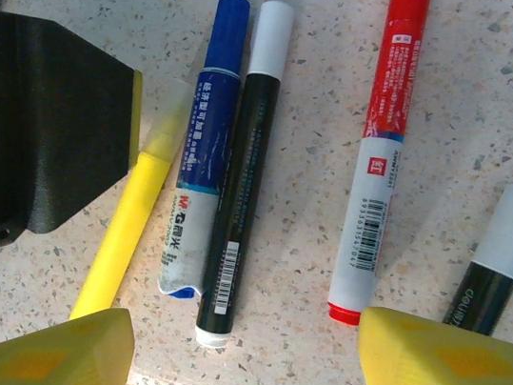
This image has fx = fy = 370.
I need the yellow pen at (124,242) at the blue cap at (231,25). Do I move it left or right in the picture?
Options: right | left
right
Does a move to the right take the gripper toward the white cap at (273,34)?
Options: Yes | No
Yes
Should the gripper go up or down in the frame to retreat from the blue cap at (231,25)?
Options: down | up
down
